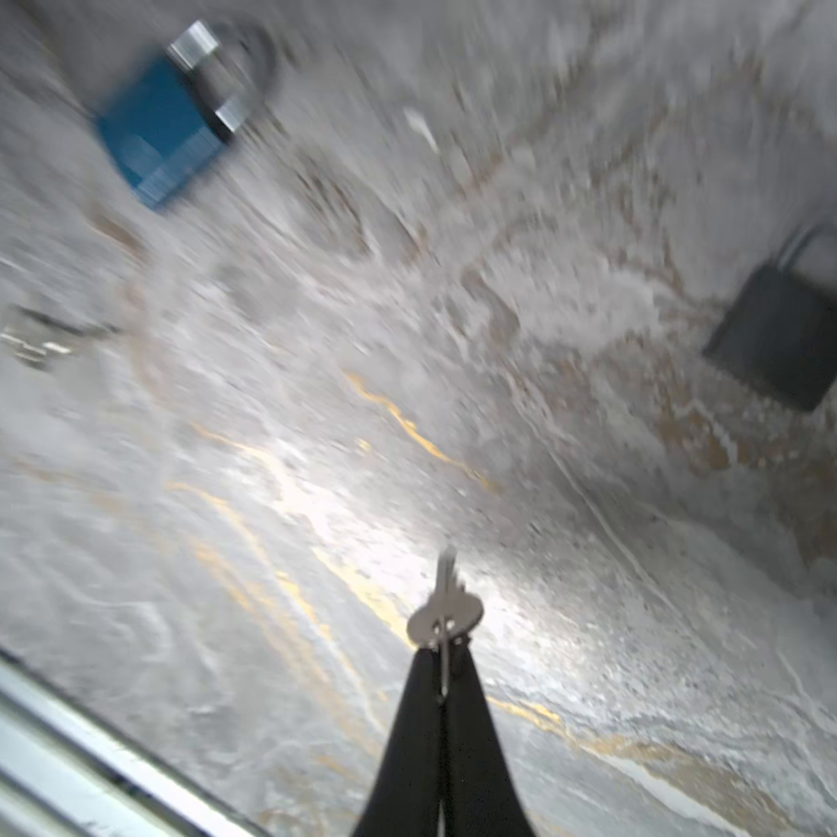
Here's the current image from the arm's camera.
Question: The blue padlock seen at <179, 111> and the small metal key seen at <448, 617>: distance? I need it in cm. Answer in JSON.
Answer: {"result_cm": 16.6}

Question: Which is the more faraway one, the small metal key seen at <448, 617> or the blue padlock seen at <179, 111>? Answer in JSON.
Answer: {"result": "blue padlock"}

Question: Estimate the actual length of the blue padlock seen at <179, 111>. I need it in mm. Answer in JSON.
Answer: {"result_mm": 66}

